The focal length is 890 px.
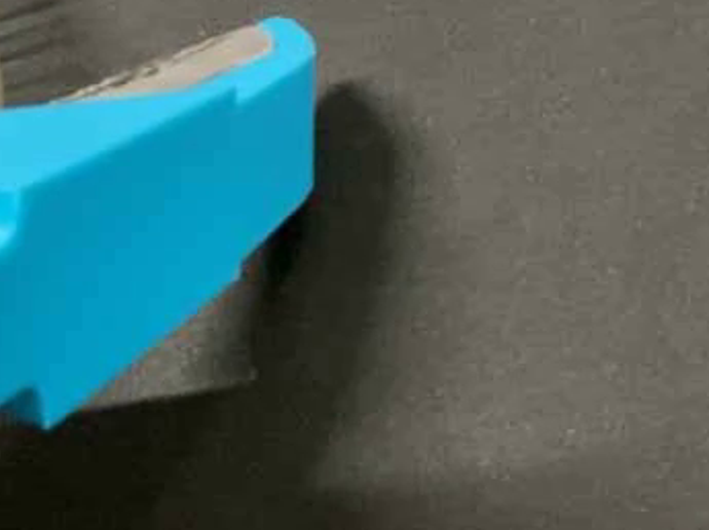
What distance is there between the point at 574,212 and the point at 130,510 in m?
0.10

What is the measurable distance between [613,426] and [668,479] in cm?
1.1

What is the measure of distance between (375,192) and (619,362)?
0.189ft

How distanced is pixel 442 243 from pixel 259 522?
2.39 inches

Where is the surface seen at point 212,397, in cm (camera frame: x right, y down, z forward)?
(-2.6, 2.4, 16.3)

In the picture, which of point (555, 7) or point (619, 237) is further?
point (555, 7)

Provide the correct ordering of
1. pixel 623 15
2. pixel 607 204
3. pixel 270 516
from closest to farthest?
pixel 270 516
pixel 607 204
pixel 623 15

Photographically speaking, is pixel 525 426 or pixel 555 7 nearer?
pixel 525 426

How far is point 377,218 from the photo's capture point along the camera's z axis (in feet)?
0.58

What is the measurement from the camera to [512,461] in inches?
5.75

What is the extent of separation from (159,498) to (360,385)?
0.04 meters

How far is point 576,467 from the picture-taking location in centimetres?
14.4

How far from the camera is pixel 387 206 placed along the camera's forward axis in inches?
7.03

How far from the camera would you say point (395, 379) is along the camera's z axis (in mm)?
158

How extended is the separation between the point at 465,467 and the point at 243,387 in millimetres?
42

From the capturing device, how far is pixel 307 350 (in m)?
0.16

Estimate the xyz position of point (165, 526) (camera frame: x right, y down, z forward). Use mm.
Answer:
(-32, 44, 151)

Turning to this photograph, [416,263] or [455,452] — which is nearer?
[455,452]

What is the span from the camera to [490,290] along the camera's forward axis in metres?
0.16

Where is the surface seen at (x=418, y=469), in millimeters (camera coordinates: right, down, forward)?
(10, 33, 148)

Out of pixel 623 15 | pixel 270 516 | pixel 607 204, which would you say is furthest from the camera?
pixel 623 15

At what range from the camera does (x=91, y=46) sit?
0.23m

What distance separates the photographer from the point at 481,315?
0.529 feet
